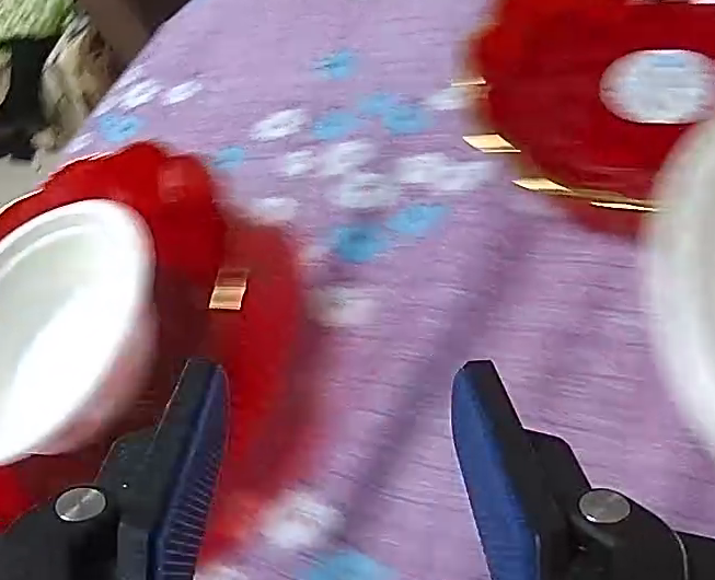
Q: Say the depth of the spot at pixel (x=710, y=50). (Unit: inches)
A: Around 9.9 in.
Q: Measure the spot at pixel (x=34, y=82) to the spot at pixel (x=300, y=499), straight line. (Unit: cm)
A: 181.5 cm or so.
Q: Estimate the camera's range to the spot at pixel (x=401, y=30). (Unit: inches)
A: About 13.9 in.
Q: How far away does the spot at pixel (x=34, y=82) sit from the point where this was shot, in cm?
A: I'd estimate 167.0 cm.
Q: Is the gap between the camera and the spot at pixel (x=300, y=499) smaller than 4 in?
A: Nope.
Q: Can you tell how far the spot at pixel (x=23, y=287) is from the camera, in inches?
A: Maybe 12.1 in.
